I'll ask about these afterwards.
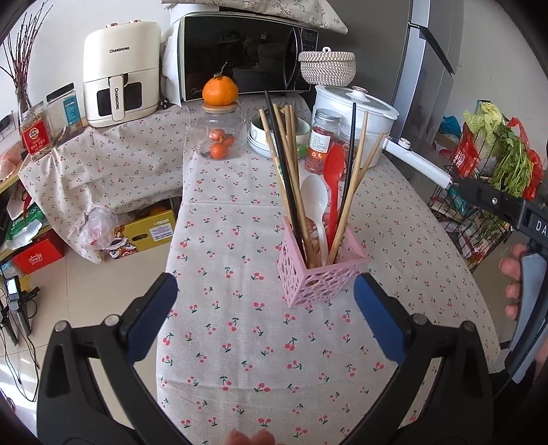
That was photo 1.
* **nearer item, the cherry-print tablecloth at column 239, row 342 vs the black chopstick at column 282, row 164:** The black chopstick.
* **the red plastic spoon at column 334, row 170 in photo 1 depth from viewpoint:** 21.1 centimeters.
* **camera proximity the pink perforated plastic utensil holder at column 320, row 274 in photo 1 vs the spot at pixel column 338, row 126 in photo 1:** The pink perforated plastic utensil holder at column 320, row 274 in photo 1.
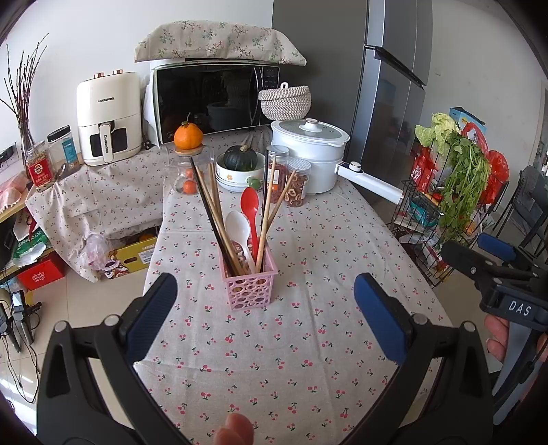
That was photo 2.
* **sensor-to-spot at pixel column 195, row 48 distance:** 42.7 centimeters.
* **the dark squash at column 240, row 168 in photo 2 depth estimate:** 56.5 centimeters.
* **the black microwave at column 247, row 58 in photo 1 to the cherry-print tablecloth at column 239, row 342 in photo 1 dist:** 63.7 centimeters.
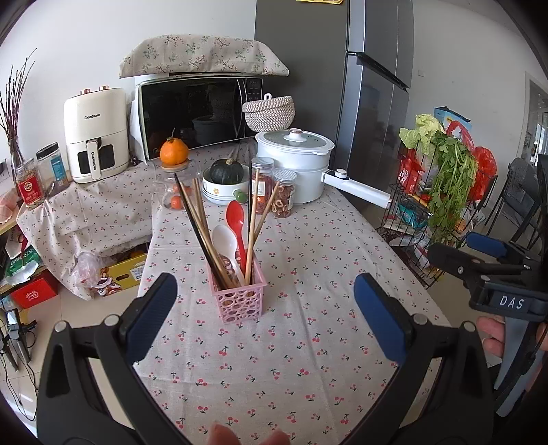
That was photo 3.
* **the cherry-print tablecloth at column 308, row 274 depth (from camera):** 41.2 centimeters.
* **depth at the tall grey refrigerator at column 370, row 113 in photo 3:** 70.1 centimeters.
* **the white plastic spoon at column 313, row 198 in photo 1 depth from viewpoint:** 22.3 centimeters.
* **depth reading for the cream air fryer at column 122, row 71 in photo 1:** 33.6 centimeters.
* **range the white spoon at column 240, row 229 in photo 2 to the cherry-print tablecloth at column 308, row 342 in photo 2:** 21.0 centimeters.
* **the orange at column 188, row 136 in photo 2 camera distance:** 49.0 centimeters.
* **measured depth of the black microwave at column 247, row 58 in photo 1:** 46.4 centimeters.
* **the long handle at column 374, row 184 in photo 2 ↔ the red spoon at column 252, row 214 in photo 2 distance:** 37.5 centimeters.
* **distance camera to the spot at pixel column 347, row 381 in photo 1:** 17.8 centimeters.
